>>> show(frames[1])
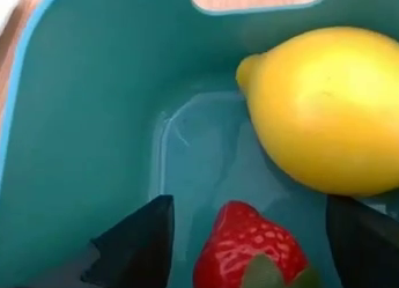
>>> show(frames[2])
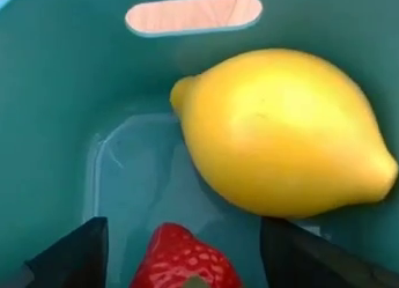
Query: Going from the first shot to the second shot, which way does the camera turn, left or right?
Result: Right
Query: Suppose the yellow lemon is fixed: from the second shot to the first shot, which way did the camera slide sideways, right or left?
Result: Left
